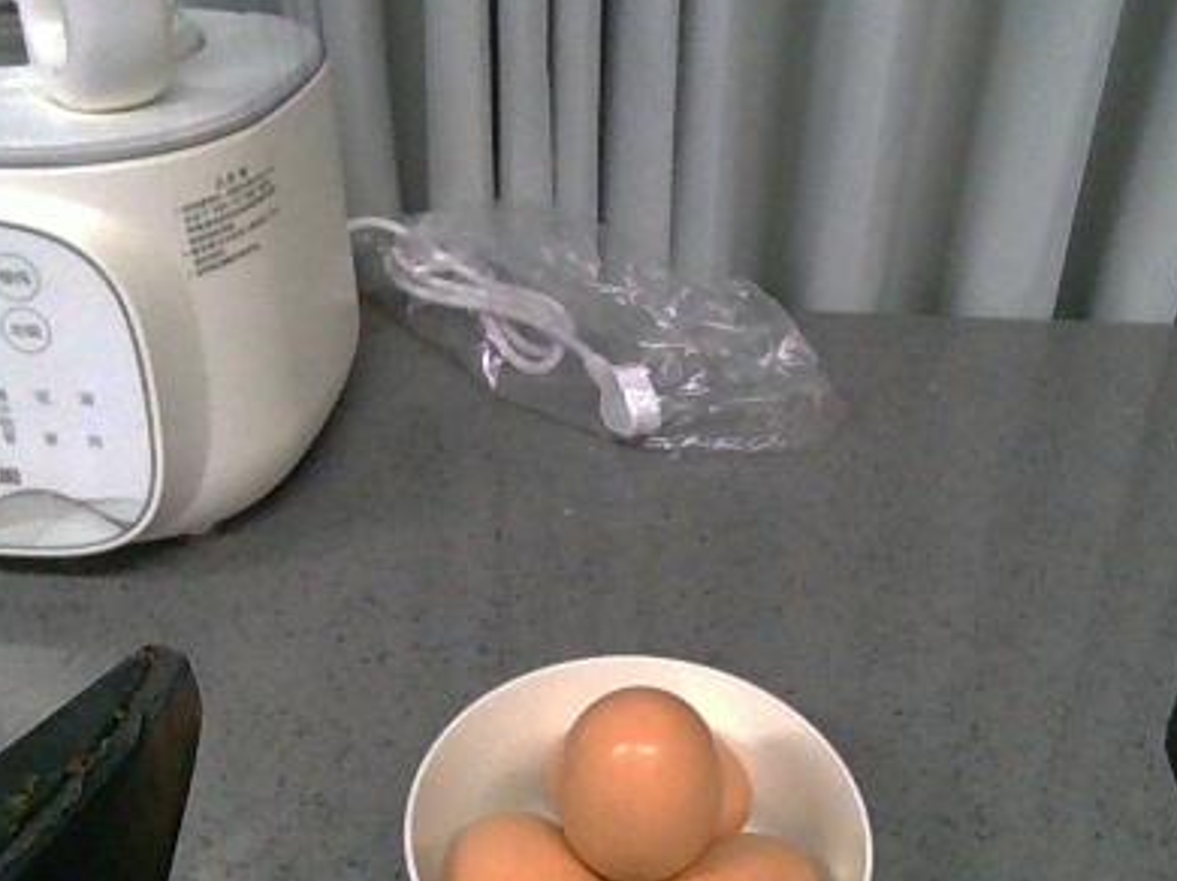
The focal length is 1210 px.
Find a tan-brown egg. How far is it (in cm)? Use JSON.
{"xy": [635, 779], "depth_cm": 28.2}
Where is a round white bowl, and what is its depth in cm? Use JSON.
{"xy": [481, 770], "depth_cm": 33.7}
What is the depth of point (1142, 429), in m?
0.569
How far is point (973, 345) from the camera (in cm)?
64.1
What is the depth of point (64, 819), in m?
0.080
